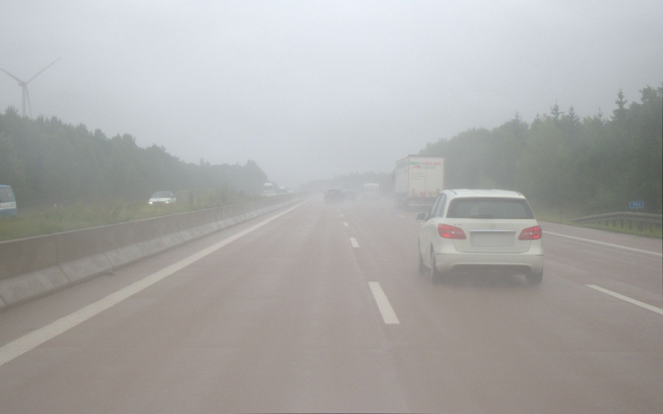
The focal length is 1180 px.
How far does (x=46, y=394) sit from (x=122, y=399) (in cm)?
73

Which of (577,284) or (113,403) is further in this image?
(577,284)

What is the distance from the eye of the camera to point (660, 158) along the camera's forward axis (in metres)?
48.1

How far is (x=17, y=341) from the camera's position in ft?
37.1

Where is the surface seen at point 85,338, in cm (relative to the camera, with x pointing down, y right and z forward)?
(136, -248, 1200)

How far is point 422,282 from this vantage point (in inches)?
672

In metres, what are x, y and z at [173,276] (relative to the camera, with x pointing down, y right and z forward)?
(1.25, -2.67, 20.28)

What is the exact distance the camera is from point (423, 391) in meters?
9.07

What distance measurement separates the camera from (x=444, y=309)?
16.9 meters

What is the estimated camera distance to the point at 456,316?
55.9ft

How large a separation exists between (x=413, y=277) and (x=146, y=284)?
4230 millimetres

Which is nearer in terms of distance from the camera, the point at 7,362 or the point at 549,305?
the point at 7,362

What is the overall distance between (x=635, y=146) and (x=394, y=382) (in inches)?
1606

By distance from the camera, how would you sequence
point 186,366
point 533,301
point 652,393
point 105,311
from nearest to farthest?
point 652,393, point 186,366, point 105,311, point 533,301

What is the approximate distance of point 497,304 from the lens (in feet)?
55.4

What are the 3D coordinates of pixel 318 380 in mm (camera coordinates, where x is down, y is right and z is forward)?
(1436, -92, 9630)

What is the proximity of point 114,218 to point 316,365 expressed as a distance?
1326 cm

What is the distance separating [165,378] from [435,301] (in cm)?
771

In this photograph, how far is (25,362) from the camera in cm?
1028

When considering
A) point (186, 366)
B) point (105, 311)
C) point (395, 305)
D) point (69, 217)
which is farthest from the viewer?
point (69, 217)

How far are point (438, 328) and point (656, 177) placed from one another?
3326 cm

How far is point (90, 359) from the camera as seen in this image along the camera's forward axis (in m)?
10.5

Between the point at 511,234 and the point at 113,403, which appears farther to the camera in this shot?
the point at 511,234
